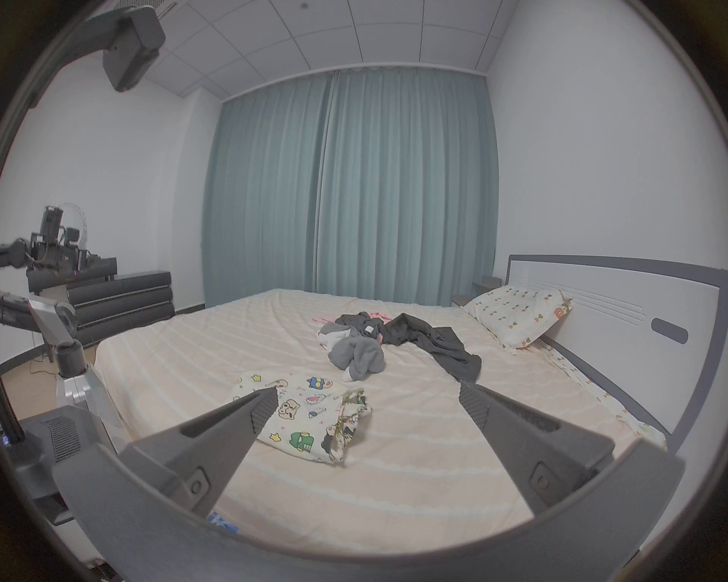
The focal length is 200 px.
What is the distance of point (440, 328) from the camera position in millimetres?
863

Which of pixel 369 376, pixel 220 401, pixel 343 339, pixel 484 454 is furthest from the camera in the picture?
pixel 343 339

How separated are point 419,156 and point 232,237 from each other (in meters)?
2.169

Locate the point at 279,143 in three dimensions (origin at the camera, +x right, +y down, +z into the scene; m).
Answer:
(-0.907, -1.594, 1.697)

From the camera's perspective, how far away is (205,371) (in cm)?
45.2

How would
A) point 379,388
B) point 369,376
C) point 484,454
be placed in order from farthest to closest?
point 369,376 → point 379,388 → point 484,454

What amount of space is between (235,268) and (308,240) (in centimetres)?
100.0

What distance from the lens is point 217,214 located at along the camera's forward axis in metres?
1.946

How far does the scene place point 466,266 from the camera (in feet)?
5.645

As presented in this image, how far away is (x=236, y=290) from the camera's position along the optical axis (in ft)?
6.863

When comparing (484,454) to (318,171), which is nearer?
(484,454)

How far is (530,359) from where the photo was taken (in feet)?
2.059

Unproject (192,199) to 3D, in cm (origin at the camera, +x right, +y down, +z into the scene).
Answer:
(-206.9, -111.5, 174.8)

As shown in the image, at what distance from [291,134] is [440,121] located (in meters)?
1.515

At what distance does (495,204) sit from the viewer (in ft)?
4.983

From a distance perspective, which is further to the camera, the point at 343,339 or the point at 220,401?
the point at 343,339

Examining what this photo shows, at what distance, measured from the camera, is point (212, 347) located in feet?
1.990

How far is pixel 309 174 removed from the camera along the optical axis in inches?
67.82

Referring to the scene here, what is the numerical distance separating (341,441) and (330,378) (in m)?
0.242

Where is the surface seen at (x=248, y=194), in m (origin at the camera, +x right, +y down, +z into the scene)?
(-1.279, -1.083, 1.850)

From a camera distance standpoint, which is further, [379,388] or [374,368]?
[374,368]

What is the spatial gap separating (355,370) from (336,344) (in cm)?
11.6

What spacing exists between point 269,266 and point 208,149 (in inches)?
73.06
